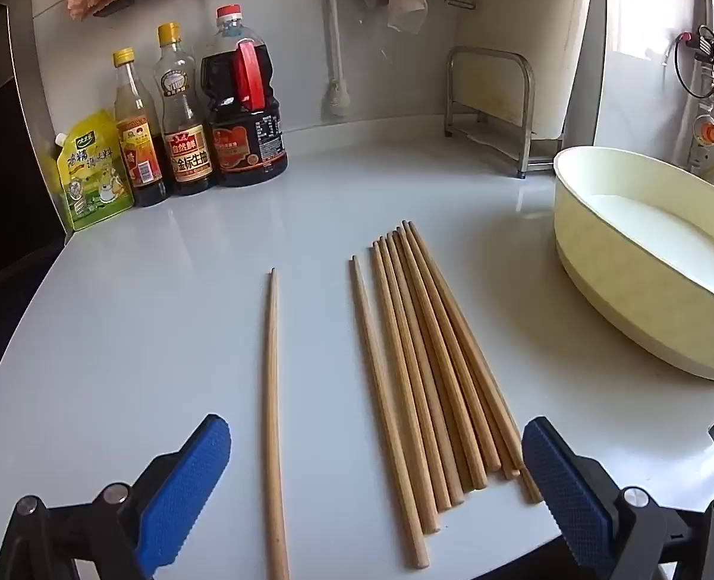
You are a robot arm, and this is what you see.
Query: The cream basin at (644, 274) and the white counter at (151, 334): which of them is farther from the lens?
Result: white counter
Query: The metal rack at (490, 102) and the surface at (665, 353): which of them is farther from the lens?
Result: metal rack at (490, 102)
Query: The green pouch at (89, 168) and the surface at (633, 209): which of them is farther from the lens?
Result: green pouch at (89, 168)
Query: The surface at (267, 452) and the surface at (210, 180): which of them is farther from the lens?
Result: surface at (210, 180)
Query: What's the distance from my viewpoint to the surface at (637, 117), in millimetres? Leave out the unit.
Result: 374
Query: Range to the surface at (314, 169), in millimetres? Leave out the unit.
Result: 500
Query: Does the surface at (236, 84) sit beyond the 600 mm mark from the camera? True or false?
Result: false
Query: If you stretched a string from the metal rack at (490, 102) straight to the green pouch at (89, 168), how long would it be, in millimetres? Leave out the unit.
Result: 625
